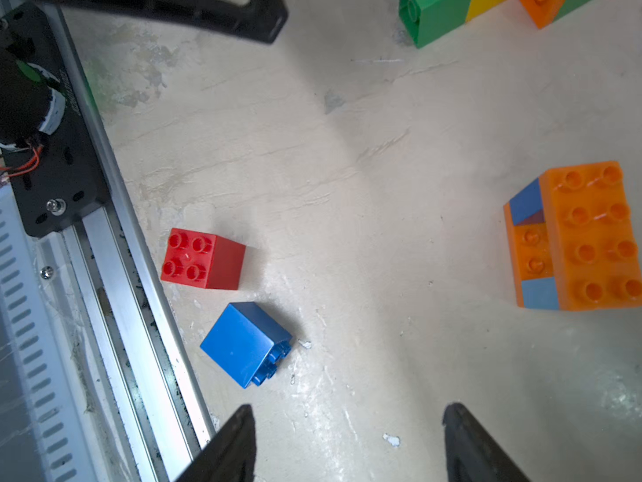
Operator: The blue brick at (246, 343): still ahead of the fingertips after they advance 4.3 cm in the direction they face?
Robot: Yes
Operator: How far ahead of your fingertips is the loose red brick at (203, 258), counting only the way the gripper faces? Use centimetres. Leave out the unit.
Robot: 10.2
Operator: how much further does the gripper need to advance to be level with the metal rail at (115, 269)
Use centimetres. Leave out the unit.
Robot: 14.0
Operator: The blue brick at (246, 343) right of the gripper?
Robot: No
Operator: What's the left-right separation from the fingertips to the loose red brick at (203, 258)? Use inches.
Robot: 3.7 to the left
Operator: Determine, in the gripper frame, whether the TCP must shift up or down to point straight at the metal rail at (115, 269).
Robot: down
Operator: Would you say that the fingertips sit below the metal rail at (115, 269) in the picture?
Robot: Yes
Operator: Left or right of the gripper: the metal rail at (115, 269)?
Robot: left
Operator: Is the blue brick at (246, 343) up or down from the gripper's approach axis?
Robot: down
